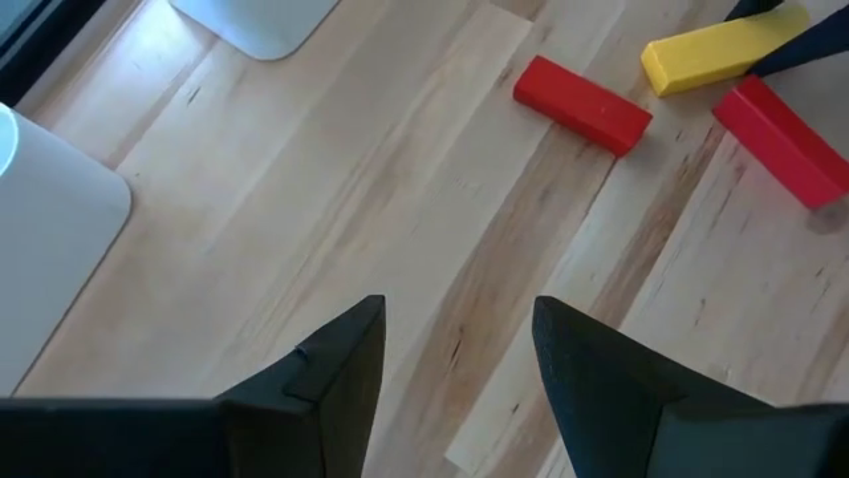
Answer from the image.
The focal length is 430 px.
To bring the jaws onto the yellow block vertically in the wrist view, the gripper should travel 7.3 cm up.
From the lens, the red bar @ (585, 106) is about 24.3 cm away.
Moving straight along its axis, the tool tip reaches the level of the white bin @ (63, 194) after 11.7 cm.
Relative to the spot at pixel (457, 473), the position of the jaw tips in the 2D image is higher.
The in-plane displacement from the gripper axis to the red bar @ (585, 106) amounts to 7.9 cm to the right and 4.5 cm up.
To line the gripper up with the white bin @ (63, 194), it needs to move 19.8 cm to the left.
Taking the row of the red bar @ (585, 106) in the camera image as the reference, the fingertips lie below it.
